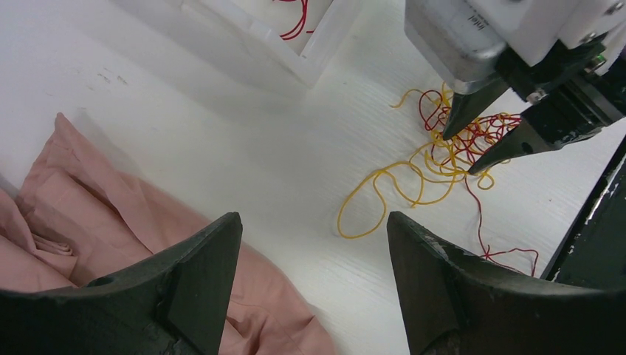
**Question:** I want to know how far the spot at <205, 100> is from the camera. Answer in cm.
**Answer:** I'd say 29.1 centimeters.

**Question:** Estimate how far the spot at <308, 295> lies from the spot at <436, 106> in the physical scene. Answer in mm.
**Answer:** Roughly 218 millimeters.

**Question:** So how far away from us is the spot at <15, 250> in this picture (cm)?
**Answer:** That's 24.8 centimeters.

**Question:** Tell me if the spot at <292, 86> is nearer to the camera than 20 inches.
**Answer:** yes

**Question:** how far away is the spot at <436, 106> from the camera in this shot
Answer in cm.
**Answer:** It's 30.2 centimeters away.

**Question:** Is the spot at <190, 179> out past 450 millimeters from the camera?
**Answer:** no

